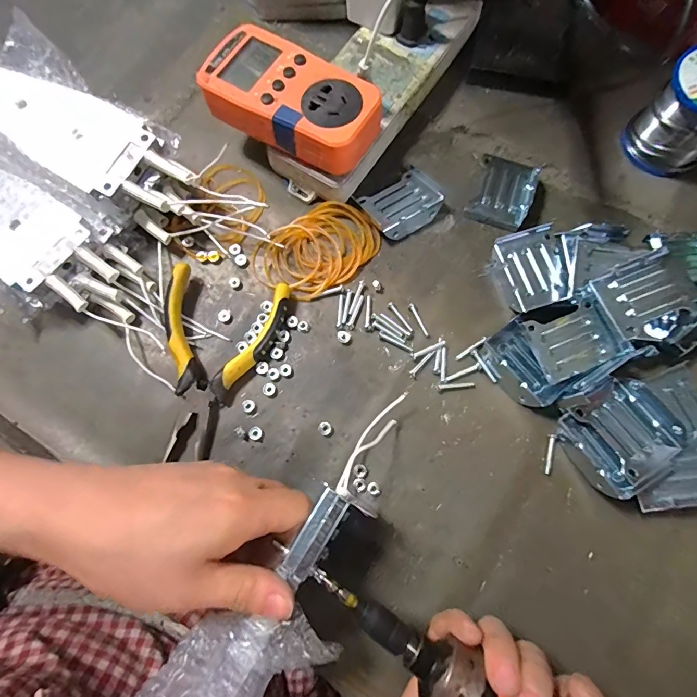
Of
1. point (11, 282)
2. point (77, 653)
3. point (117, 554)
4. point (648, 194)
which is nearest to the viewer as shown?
point (117, 554)

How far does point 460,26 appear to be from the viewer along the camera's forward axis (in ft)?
1.131

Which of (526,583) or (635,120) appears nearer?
(526,583)

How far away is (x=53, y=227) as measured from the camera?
0.284 meters

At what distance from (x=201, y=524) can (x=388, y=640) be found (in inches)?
4.36

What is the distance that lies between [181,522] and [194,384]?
0.119 m

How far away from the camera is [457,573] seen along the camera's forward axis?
0.870ft

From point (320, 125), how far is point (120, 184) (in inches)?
5.77

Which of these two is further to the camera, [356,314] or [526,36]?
[526,36]

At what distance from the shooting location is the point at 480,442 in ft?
0.934

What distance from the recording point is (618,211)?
33.4 cm

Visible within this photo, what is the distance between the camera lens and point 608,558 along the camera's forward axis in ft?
0.883

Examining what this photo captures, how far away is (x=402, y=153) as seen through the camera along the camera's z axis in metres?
0.345

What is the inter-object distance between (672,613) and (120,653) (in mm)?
347

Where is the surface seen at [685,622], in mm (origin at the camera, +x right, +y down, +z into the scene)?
(214, 173, 257)

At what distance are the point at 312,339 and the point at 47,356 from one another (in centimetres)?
19.9

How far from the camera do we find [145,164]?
29.6 centimetres

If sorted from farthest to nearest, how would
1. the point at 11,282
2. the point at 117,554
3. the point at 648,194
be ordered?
1. the point at 648,194
2. the point at 11,282
3. the point at 117,554

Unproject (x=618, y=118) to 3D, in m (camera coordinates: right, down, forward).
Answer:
(0.234, -0.199, 0.351)

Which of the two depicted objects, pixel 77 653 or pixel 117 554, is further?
pixel 77 653

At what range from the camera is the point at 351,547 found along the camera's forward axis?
0.268m

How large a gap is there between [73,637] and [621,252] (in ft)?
1.424

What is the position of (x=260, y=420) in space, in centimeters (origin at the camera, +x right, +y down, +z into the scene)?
(-6.3, 5.1, 29.1)
